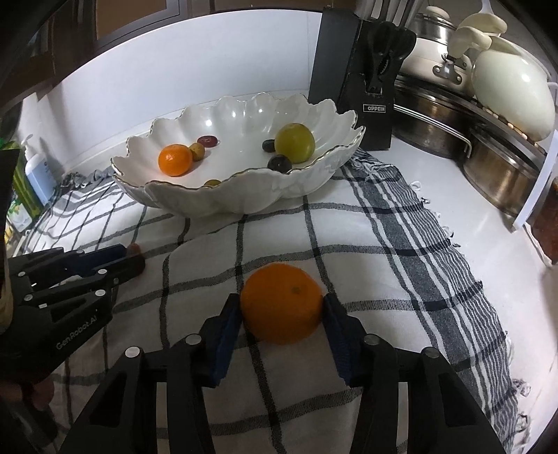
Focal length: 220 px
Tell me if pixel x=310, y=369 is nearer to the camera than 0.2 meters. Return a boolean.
true
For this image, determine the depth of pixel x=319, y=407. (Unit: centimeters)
9.0 centimeters
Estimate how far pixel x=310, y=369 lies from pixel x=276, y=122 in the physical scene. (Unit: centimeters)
31.3 centimeters
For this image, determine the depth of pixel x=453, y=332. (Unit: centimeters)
10.7 centimeters
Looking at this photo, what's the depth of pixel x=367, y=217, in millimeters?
186 millimeters
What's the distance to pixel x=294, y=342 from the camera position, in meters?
0.107 meters
